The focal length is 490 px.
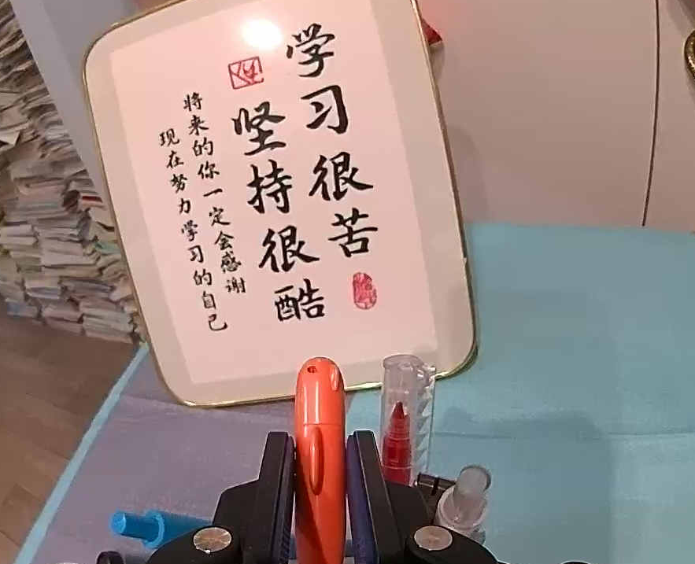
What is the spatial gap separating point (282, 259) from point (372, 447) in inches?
6.55

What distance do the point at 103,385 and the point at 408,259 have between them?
3.566ft

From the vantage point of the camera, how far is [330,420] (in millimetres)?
119

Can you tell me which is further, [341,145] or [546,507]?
[341,145]

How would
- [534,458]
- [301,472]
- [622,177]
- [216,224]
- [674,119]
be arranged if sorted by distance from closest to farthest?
[301,472], [534,458], [216,224], [674,119], [622,177]

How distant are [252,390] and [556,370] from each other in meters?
0.181

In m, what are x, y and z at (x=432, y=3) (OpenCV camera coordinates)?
(0.090, -0.286, 0.433)

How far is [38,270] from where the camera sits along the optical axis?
45.17 inches

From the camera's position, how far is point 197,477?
0.252m

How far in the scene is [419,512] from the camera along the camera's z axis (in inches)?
3.35

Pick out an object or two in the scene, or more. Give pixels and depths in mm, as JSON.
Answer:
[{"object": "orange pen", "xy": [320, 484], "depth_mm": 109}]

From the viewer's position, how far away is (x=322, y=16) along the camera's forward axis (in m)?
0.226

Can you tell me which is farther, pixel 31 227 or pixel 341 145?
pixel 31 227

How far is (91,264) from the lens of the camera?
101.1 centimetres

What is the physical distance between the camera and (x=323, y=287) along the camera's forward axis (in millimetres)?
263

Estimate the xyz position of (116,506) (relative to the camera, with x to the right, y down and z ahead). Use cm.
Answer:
(-13.7, 13.2, 24.3)

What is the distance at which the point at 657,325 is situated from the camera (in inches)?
10.44

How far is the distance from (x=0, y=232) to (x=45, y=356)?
39.6 centimetres
